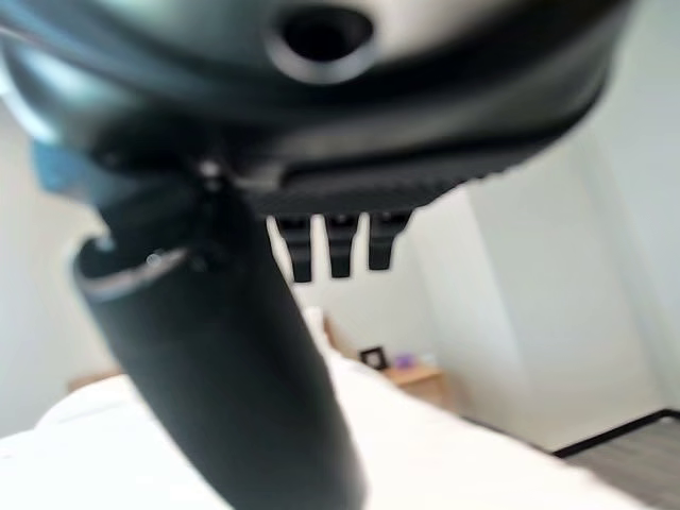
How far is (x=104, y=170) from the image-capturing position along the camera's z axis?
0.155 feet

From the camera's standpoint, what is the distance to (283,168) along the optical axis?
0.185 ft

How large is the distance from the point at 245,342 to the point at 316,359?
0.057 feet

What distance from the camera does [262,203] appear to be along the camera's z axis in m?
0.07

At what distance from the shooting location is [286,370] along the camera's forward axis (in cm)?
5.8

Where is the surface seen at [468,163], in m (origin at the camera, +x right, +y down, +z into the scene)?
(0.026, -0.021, 0.064)

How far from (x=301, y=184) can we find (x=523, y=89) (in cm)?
4.1

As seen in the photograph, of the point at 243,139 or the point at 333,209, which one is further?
the point at 333,209

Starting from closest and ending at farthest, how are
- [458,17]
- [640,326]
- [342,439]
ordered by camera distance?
[458,17], [342,439], [640,326]

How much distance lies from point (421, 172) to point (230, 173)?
1.45 inches

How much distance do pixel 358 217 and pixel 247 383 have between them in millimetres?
81

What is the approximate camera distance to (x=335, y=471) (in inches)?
2.57

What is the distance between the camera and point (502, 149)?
61 millimetres

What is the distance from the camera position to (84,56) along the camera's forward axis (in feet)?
0.14

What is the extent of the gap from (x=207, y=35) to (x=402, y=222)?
8.8 cm

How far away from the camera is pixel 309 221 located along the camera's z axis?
4.60 inches

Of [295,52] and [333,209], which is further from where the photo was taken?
[333,209]

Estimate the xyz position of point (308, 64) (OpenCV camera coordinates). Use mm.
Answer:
(-4, -29, 46)

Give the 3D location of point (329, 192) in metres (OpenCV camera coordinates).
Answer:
(-0.002, -0.016, 0.068)

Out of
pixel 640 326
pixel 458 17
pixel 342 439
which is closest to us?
pixel 458 17

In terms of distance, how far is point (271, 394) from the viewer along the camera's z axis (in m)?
0.06

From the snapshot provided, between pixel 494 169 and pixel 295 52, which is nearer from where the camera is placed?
pixel 295 52
